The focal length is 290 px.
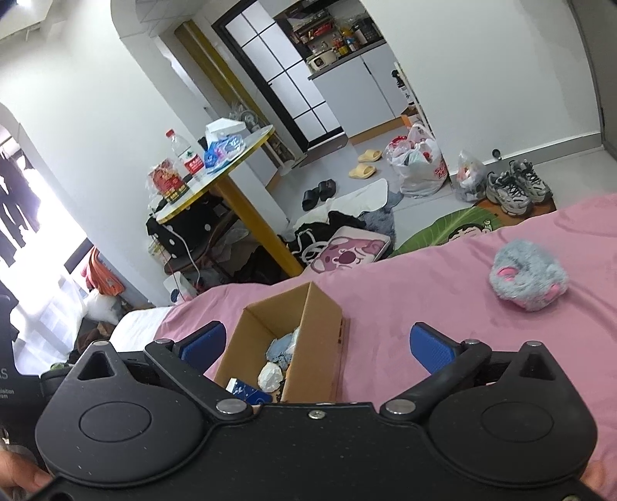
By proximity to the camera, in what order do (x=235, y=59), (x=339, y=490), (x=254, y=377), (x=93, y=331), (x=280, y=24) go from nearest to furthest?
1. (x=339, y=490)
2. (x=254, y=377)
3. (x=93, y=331)
4. (x=280, y=24)
5. (x=235, y=59)

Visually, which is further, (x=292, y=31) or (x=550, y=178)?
(x=292, y=31)

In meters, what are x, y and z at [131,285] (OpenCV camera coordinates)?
(-1.366, 0.221, 1.800)

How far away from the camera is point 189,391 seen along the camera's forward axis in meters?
0.061

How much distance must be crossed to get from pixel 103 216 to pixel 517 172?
2018 mm

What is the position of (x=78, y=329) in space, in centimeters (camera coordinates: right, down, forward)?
(-208.9, 64.7, 181.3)

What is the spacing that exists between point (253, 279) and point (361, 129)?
66.25 inches

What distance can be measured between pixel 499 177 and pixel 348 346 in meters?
0.926

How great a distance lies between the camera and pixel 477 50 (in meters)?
0.800

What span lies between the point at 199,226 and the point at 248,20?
2.370 m

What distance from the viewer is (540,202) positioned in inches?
32.42

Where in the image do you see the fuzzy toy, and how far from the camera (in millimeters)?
[528,279], 248 millimeters

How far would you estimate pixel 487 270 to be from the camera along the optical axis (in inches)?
13.73

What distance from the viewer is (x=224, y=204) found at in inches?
61.91

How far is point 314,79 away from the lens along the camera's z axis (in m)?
2.086

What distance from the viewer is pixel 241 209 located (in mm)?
1073

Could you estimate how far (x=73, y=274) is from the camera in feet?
6.372

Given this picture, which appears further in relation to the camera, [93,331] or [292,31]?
[292,31]
